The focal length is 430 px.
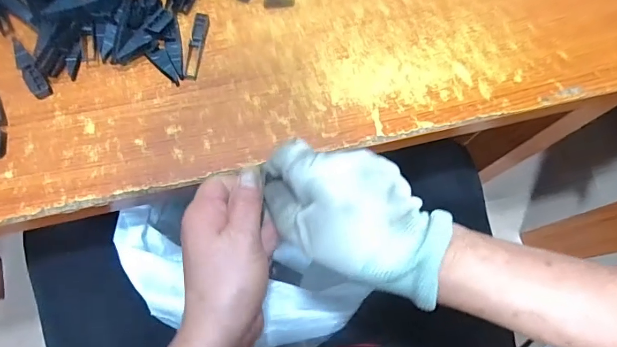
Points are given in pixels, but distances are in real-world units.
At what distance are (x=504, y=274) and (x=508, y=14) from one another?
0.319 meters

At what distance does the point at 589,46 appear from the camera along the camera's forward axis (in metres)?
0.456

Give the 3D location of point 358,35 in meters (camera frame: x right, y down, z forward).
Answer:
(0.048, -0.137, 0.436)

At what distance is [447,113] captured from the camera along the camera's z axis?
41.9 centimetres

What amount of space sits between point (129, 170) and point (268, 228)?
0.145 m

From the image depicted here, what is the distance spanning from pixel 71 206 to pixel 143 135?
8.6cm

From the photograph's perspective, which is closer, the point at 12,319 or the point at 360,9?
the point at 360,9

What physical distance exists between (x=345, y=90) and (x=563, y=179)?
0.891 metres

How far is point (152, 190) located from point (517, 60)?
1.216 feet

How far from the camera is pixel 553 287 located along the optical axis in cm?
24.6

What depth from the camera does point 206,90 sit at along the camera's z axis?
396 millimetres

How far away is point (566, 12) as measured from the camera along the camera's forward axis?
47.1 cm

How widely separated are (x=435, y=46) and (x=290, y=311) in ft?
0.977

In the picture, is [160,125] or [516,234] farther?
[516,234]

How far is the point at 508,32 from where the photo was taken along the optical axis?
457mm

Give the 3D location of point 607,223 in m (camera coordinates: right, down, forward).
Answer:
(0.479, 0.082, 0.746)

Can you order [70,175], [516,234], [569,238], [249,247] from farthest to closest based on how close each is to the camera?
1. [516,234]
2. [569,238]
3. [70,175]
4. [249,247]

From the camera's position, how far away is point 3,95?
369mm

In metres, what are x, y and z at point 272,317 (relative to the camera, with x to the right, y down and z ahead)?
(-0.036, 0.139, 0.410)

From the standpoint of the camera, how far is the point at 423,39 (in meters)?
0.444

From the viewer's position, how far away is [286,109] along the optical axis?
398mm

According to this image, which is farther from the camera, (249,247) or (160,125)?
(160,125)

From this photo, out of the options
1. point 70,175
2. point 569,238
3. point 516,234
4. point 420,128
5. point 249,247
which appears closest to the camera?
point 249,247
